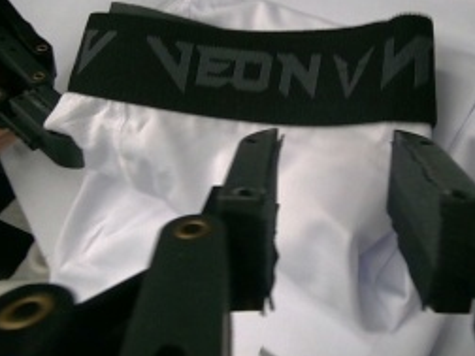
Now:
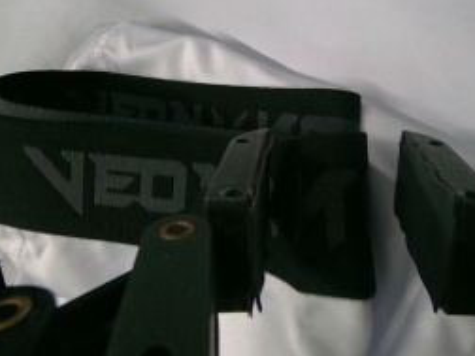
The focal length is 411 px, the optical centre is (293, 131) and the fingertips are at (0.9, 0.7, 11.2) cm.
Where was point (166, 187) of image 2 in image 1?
[255, 71]
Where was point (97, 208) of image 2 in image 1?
[196, 87]
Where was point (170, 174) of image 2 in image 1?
[259, 61]
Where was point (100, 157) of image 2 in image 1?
[205, 48]
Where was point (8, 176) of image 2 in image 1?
[133, 58]
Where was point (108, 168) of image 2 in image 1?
[210, 56]
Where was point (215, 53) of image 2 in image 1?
[284, 12]
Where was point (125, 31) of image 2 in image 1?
out of view
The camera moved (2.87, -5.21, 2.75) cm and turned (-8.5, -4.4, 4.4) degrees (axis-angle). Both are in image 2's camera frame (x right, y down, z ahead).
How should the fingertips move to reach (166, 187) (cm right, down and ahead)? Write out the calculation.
In image 1: (255, 71)
Lens distortion: small
Corrected for the turn = (255, 71) rotated by (8.5, 4.4, -4.4) degrees = (279, 9)
Disparity in y = 9 - 187 = -178 px
Pixels from centre = 9 - 131 = -122 px
Depth = (focal length · move down - pixels from centre · move ahead) / disparity = (411 · (-5.21) - (-122) · 2.75) / (-178) = (-2141.31 - (-335.5)) / (-178) = -1805.81 / (-178) = 10.1 cm
Right of the camera = (x - centre x) · depth / focal length = (166 - 293) · 10.1 / 411 = -3.1 cm
Down from the camera = (y - centre y) · depth / focal length = (187 - 131) · 10.1 / 411 = 1.4 cm
Offset = (right, down, depth) - fingertips = (-3.1, 1.4, 10.1) - (0.9, 0.7, 11.2) = (-4.0, 0.7, -1.1) cm
Between the fingers? maybe
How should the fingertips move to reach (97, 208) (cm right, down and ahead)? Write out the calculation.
In image 1: (196, 87)
Lens distortion: small
Corrected for the turn = (196, 87) rotated by (8.5, 4.4, -4.4) degrees = (221, 32)
Disparity in y = 32 - 208 = -176 px
Pixels from centre = 32 - 131 = -99 px
Depth = (focal length · move down - pixels from centre · move ahead) / disparity = (411 · (-5.21) - (-99) · 2.75) / (-176) = (-2141.31 - (-272.25)) / (-176) = -1869.06 / (-176) = 10.6 cm
Right of the camera = (x - centre x) · depth / focal length = (97 - 293) · 10.6 / 411 = -5.1 cm
Down from the camera = (y - centre y) · depth / focal length = (208 - 131) · 10.6 / 411 = 2.0 cm
Offset = (right, down, depth) - fingertips = (-5.1, 2.0, 10.6) - (0.9, 0.7, 11.2) = (-6.0, 1.3, -0.6) cm
Between the fingers? no
